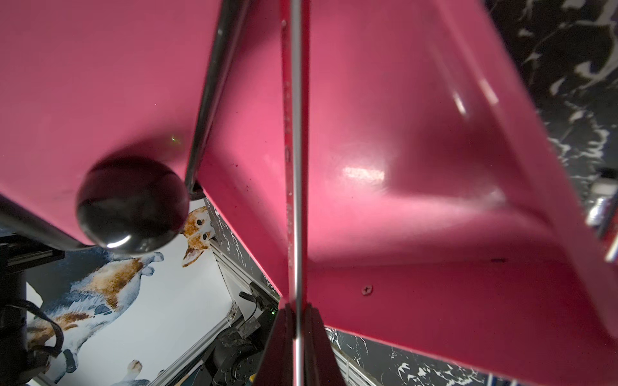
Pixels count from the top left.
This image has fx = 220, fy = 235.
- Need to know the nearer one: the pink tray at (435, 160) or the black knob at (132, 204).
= black knob
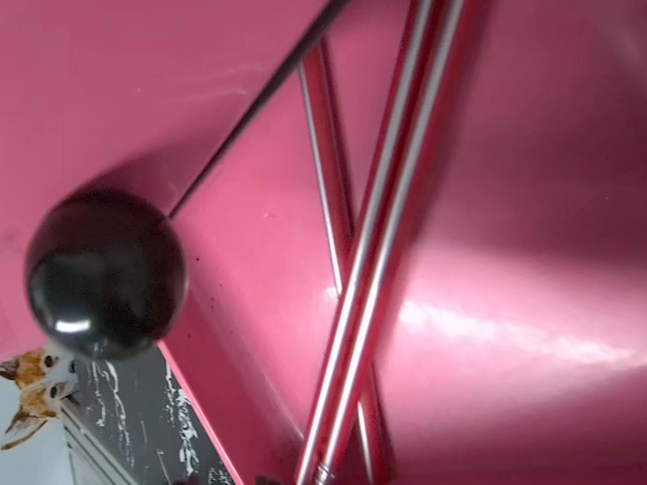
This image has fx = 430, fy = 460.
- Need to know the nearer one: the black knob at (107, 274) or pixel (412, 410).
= black knob at (107, 274)
